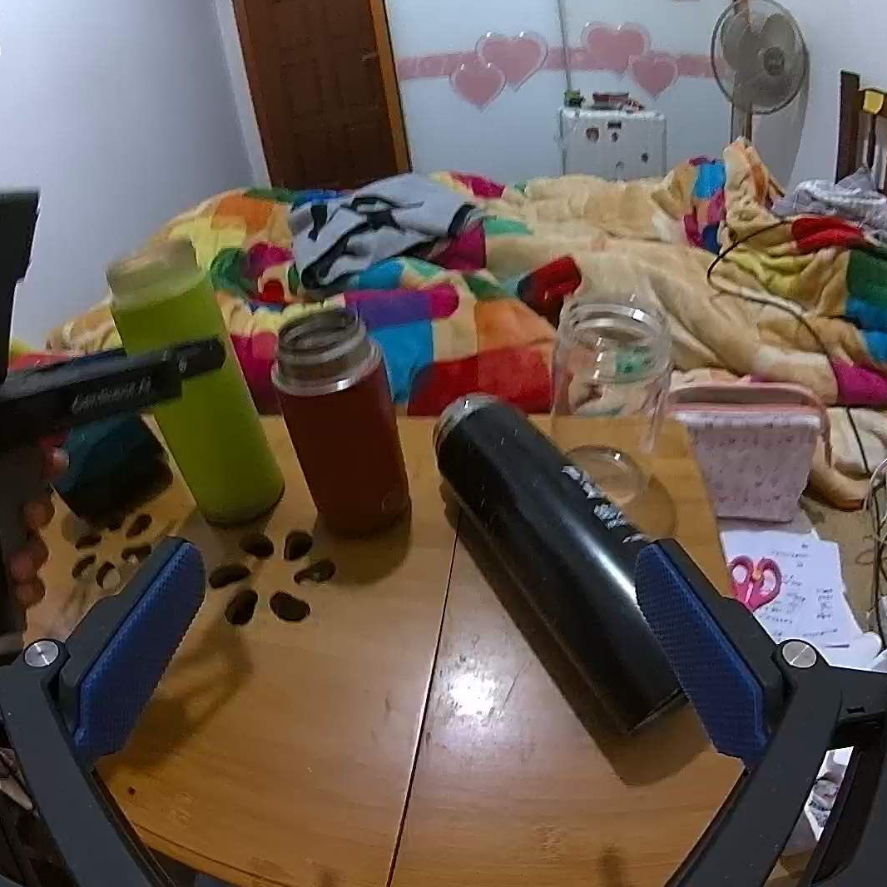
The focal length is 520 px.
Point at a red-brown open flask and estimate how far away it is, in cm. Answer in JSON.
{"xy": [344, 422], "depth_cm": 25.7}
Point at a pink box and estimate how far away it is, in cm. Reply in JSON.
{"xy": [750, 448], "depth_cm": 41.9}
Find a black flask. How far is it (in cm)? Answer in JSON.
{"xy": [552, 557], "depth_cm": 21.7}
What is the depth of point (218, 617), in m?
0.264
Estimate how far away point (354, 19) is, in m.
2.168
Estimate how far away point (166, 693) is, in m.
0.221
